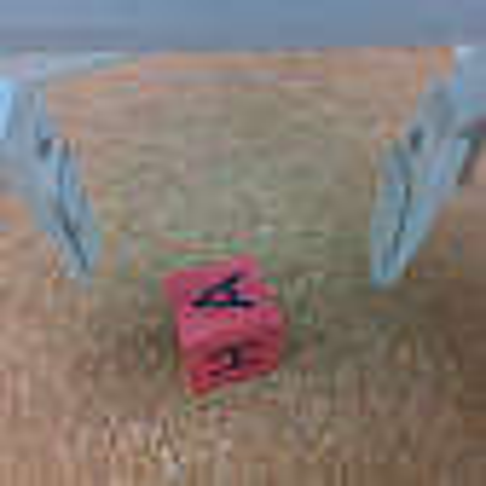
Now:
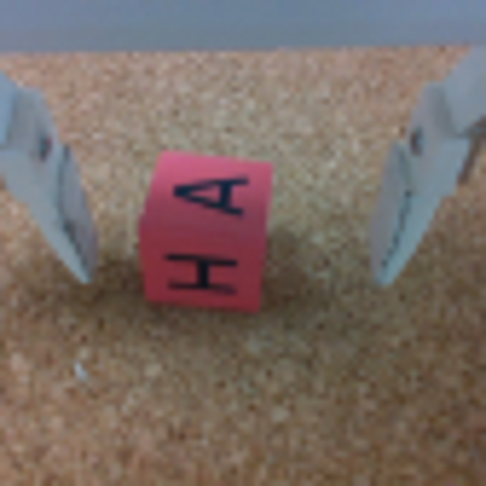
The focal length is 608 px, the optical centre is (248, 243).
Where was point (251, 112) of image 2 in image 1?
[191, 203]
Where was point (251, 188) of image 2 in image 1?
[248, 280]
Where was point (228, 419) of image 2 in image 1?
[296, 458]
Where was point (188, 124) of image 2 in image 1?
[146, 230]
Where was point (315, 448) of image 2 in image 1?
[364, 453]
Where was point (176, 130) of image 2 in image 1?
[139, 239]
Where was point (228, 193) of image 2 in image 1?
[234, 290]
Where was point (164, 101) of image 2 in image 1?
[116, 216]
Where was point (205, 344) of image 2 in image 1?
[251, 408]
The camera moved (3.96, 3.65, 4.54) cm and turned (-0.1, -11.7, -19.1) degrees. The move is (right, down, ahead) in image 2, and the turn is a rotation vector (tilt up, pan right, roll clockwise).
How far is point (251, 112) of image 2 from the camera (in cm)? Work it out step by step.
Match in image 1: (191, 203)
Lens distortion: small
With the camera's turn undone = (191, 203) rotated by (0.1, 11.7, 19.1) degrees = (330, 206)
Parallax in y = 206 - 112 = 94 px
Pixels from centre = 206 - 243 = -37 px
Depth = (focal length * move down - pixels from centre * move ahead) / parallax = (608 * 3.65 - (-37) * 4.54) / 94 = (2219.2 - (-167.98)) / 94 = 2387.18 / 94 = 25.4 cm
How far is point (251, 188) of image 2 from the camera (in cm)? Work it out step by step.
Match in image 1: (248, 280)
Lens distortion: small
With the camera's turn undone = (248, 280) rotated by (0.1, 11.7, 19.1) degrees = (359, 298)
Parallax in y = 298 - 188 = 110 px
Pixels from centre = 298 - 243 = 55 px
Depth = (focal length * move down - pixels from centre * move ahead) / parallax = (608 * 3.65 - 55 * 4.54) / 110 = (2219.2 - 249.7) / 110 = 1969.5 / 110 = 17.9 cm
